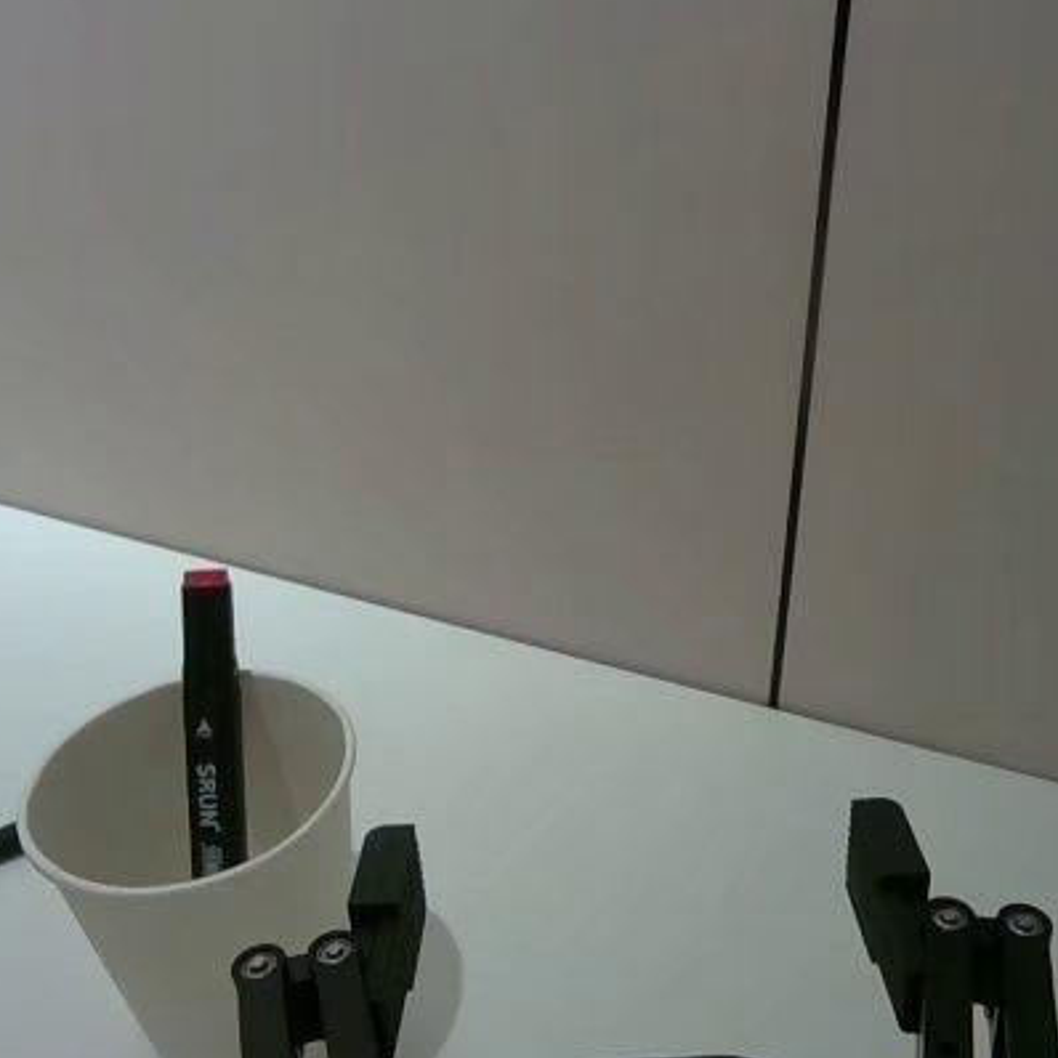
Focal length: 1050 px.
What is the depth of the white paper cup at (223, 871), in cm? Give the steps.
Actual size ~ 8.5 cm
Opposite edges: (99, 954), (347, 790)
Size in the image = sqrt((347 - 99)**2 + (954 - 790)**2) = 297 px
Depth = focal length * actual size / size in the image = 1050 * 8.5 / 297 = 30.1 cm
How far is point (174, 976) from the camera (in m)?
0.28
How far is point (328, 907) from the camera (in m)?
0.30
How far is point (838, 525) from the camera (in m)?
0.41
